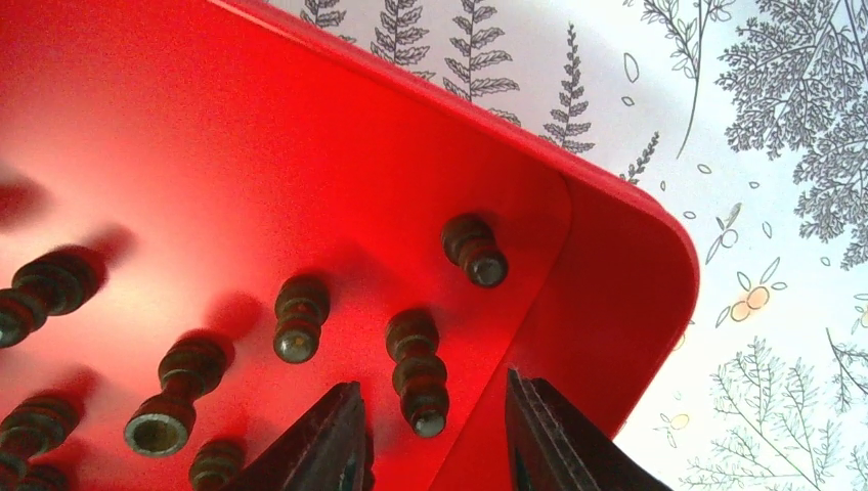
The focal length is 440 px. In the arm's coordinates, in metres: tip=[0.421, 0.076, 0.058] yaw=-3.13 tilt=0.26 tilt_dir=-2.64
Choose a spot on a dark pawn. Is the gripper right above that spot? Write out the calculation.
Dark pawn: pixel (58, 280)
Going straight down, the gripper lands at: (432, 369)
Offset right in the image ≈ -0.089 m
Offset up in the image ≈ 0.023 m
Image right, in the arm's axes = (cos(yaw), sin(yaw)) = (cos(-3.13), sin(-3.13)) = (-1.000, -0.012)
Image up, in the arm's axes = (-sin(yaw), cos(yaw)) = (0.012, -1.000)
Move = offset right × image right + offset up × image up = -0.089 × (-1.000, -0.012) + 0.023 × (0.012, -1.000) = (0.089, -0.022) m
Target = tip + move = (0.421, 0.076) + (0.089, -0.022) = (0.510, 0.054) m
Distance to move = √(0.089² + (-0.022)²) = 0.092 m
Lined up (within 0.02 m)? 0.092 ≥ 0.02, so no
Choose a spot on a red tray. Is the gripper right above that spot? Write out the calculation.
Red tray: pixel (212, 133)
Going straight down, the gripper lands at: (432, 369)
Offset right in the image ≈ -0.049 m
Offset up in the image ≈ 0.057 m
Image right, in the arm's axes = (cos(yaw), sin(yaw)) = (cos(-3.13), sin(-3.13)) = (-1.000, -0.012)
Image up, in the arm's axes = (-sin(yaw), cos(yaw)) = (0.012, -1.000)
Move = offset right × image right + offset up × image up = -0.049 × (-1.000, -0.012) + 0.057 × (0.012, -1.000) = (0.050, -0.056) m
Target = tip + move = (0.421, 0.076) + (0.050, -0.056) = (0.471, 0.020) m
Distance to move = √(0.050² + (-0.056)²) = 0.075 m
Lined up (within 0.02 m)? 0.075 ≥ 0.02, so no
